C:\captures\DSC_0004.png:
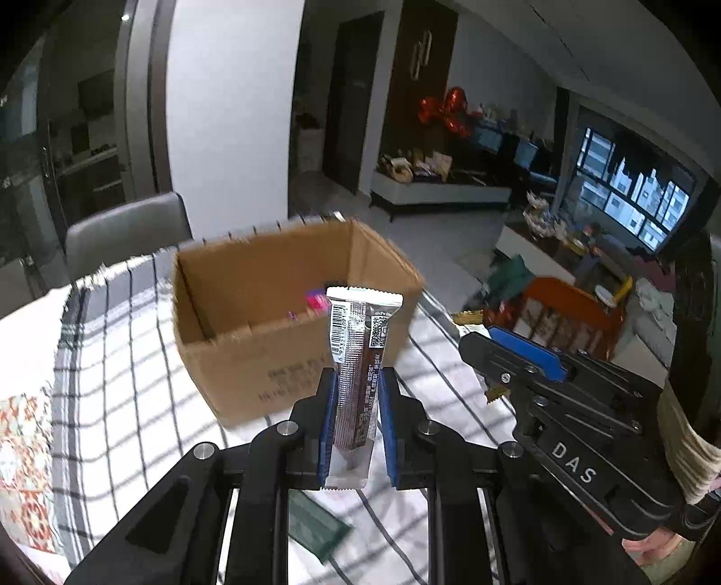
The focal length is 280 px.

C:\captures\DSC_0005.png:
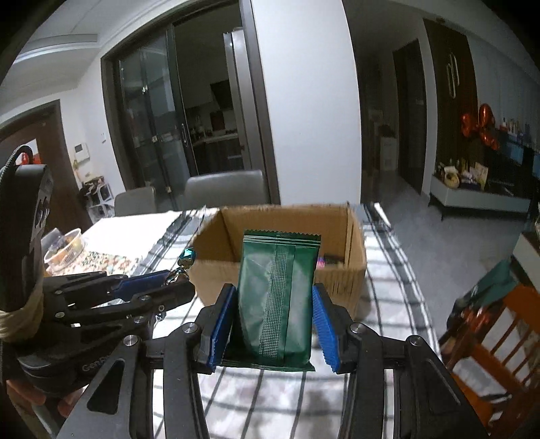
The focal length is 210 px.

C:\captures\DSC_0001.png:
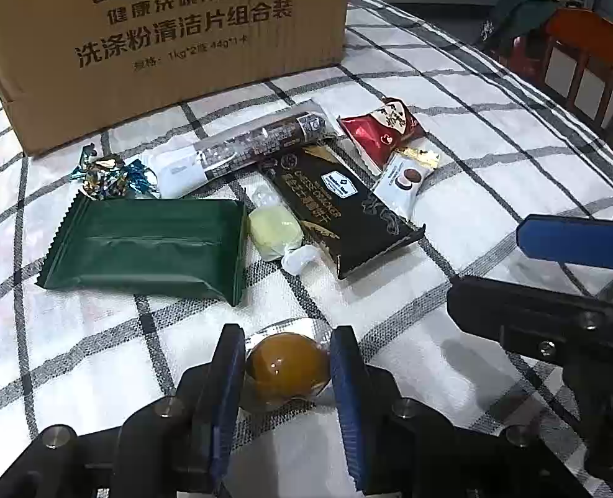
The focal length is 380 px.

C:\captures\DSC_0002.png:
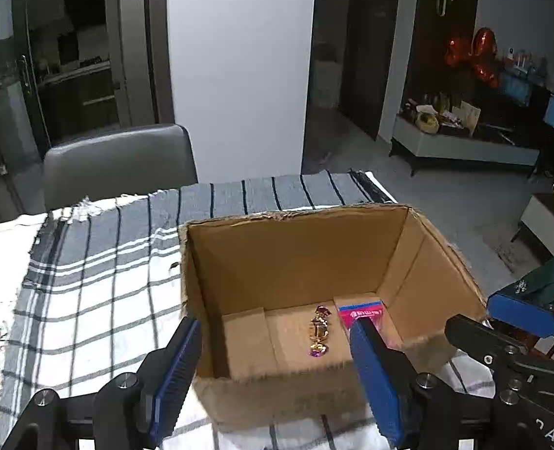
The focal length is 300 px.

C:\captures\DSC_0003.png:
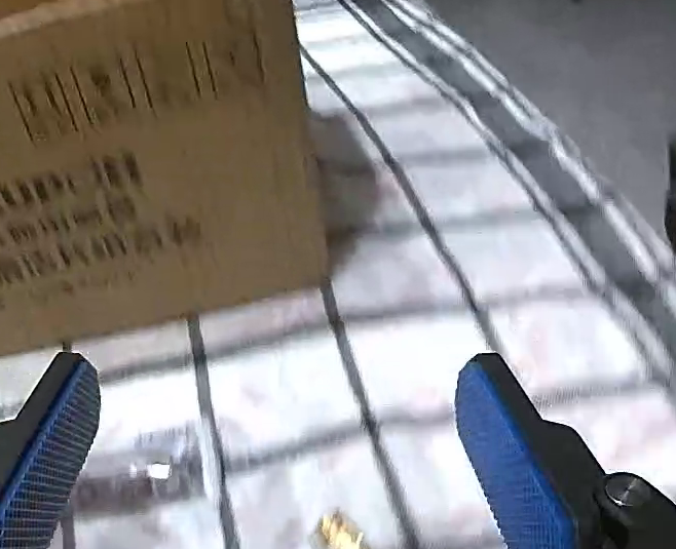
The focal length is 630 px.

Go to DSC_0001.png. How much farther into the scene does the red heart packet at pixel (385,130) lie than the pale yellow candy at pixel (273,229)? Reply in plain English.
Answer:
Subtracting the depth of the pale yellow candy at pixel (273,229) from that of the red heart packet at pixel (385,130) gives 3.3 cm.
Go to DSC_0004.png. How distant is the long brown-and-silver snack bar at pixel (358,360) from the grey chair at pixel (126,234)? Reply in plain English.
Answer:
The straight-line distance between the grey chair at pixel (126,234) and the long brown-and-silver snack bar at pixel (358,360) is 68.9 cm.
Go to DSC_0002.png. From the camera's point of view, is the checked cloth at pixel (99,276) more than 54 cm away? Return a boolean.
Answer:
false
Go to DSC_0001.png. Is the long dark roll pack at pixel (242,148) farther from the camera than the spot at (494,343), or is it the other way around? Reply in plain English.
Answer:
Between the long dark roll pack at pixel (242,148) and the spot at (494,343), the more distant from the lens is the long dark roll pack at pixel (242,148).
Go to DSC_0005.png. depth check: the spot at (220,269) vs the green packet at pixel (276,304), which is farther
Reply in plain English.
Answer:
Checking the spot at (220,269) against the green packet at pixel (276,304), the farther from the camera turns out to be the spot at (220,269).
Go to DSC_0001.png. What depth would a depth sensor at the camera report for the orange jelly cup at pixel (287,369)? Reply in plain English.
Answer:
The orange jelly cup at pixel (287,369) lies at roughly 11.7 cm from the camera.
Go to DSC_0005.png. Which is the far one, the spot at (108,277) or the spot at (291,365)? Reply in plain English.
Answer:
Seen from the camera, of the spot at (108,277) and the spot at (291,365) the further one is the spot at (108,277).
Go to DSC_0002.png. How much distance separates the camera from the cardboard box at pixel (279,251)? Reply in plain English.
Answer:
The distance from the camera to the cardboard box at pixel (279,251) comes out to 29.7 cm.
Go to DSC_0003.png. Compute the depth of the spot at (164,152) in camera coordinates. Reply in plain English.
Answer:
Seen from the camera, the spot at (164,152) lies at a depth of 21.1 cm.
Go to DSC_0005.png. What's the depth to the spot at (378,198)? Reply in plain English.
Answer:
Measured from the camera, the spot at (378,198) is 225.2 cm away.
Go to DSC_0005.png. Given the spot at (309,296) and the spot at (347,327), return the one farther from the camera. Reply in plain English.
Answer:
Ranking the spot at (309,296) and the spot at (347,327) by depth, the farther comes out as the spot at (309,296).
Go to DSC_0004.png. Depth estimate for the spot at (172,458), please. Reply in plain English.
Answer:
The spot at (172,458) is at a depth of 23.0 cm.
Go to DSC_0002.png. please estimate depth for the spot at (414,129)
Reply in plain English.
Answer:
The estimated depth of the spot at (414,129) from the camera is 204.9 cm.
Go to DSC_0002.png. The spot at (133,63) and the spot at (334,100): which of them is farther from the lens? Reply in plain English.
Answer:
From the camera's viewpoint, the farther of the spot at (133,63) and the spot at (334,100) is the spot at (334,100).
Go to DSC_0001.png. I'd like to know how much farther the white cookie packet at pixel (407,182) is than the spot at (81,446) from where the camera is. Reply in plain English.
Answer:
Relative to the camera, the white cookie packet at pixel (407,182) is deeper than the spot at (81,446) by 11.7 cm.
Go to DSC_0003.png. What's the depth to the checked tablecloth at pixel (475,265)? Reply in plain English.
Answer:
The estimated depth of the checked tablecloth at pixel (475,265) from the camera is 28.9 cm.
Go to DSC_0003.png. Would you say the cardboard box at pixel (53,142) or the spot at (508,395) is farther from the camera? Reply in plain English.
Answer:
Checking the cardboard box at pixel (53,142) against the spot at (508,395), the farther from the camera turns out to be the cardboard box at pixel (53,142).
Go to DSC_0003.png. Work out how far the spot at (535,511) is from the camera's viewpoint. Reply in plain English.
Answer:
The image puts the spot at (535,511) at a depth of 8.6 cm.
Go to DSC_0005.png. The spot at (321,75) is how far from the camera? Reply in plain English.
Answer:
Measured from the camera, the spot at (321,75) is 99.9 cm away.
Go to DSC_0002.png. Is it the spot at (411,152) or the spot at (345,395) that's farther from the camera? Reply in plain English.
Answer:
Of the spot at (411,152) and the spot at (345,395), the one with the larger depth is the spot at (411,152).
